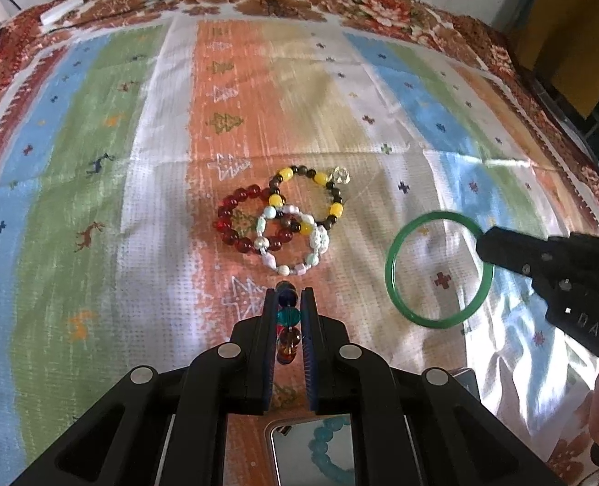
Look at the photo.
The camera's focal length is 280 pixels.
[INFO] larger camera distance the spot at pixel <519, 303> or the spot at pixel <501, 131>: spot at pixel <501, 131>
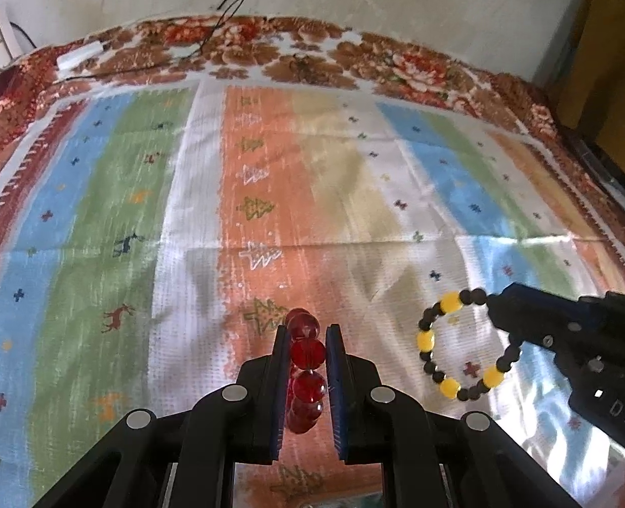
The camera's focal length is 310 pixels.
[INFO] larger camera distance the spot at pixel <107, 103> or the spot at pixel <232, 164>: spot at pixel <107, 103>
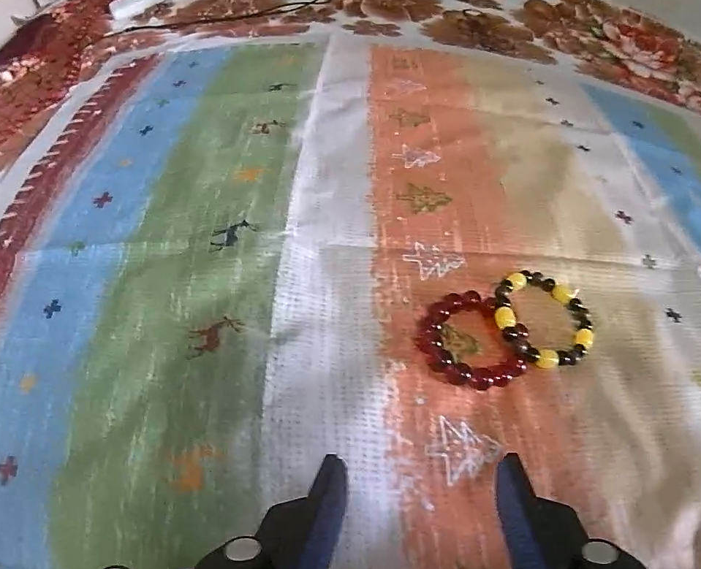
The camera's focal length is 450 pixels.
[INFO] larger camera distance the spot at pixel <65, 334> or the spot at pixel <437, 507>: spot at pixel <65, 334>
